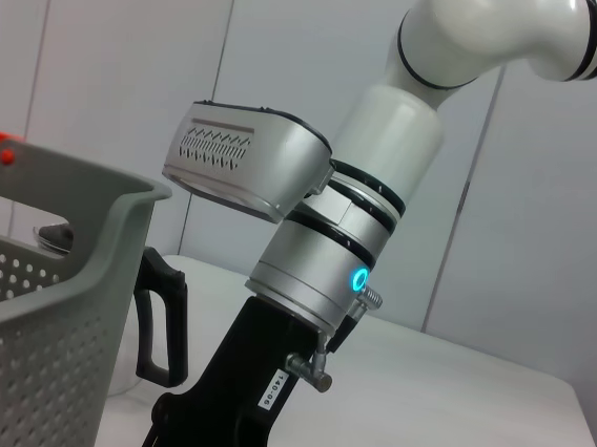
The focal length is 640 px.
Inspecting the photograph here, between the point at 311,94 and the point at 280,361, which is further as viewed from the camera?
the point at 311,94

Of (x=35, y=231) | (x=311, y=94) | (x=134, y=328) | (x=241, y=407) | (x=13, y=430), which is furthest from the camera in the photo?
(x=311, y=94)

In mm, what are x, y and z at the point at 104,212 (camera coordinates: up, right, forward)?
(6, -113, 376)

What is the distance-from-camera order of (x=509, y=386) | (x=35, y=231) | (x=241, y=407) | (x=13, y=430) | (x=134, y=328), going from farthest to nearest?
(x=509, y=386), (x=134, y=328), (x=35, y=231), (x=241, y=407), (x=13, y=430)

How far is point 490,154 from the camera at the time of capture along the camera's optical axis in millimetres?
865

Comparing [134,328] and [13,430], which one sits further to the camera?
[134,328]

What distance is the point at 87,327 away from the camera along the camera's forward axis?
1.000 feet

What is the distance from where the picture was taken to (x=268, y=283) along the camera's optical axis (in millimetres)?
346

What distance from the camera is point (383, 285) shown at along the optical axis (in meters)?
0.917

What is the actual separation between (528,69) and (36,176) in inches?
26.32

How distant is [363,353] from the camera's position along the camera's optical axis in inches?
29.83

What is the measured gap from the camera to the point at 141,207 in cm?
31.0

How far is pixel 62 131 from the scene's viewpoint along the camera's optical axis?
0.652 m

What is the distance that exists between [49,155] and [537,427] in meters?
0.550

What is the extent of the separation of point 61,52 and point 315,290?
41.9 cm

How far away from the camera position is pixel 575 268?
2.772 ft

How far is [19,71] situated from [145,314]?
254mm

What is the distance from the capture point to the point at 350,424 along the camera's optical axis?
0.567 meters

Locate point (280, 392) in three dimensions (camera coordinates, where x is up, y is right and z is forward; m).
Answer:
(-0.090, -0.010, 0.338)

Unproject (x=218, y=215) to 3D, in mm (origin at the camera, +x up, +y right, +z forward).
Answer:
(12, -124, 984)

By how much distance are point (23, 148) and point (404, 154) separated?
0.753 ft

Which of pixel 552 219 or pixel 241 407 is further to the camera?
pixel 552 219

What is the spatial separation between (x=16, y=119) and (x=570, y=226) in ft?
2.195
